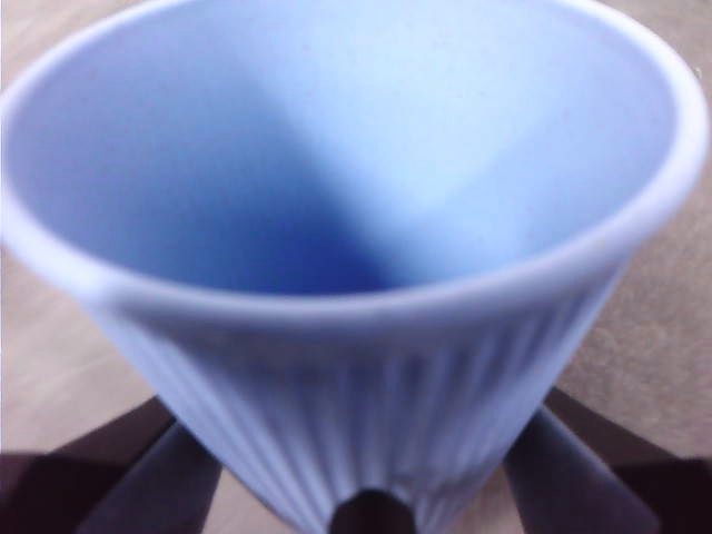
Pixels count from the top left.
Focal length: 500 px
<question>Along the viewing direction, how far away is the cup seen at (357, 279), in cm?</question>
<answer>about 13.8 cm</answer>
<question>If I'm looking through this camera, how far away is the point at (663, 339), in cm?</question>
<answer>about 18.0 cm</answer>
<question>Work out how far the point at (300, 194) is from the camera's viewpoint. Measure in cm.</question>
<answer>about 12.2 cm</answer>
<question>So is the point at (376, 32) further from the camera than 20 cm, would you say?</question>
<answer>no</answer>
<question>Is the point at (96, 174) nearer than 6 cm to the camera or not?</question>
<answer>no</answer>
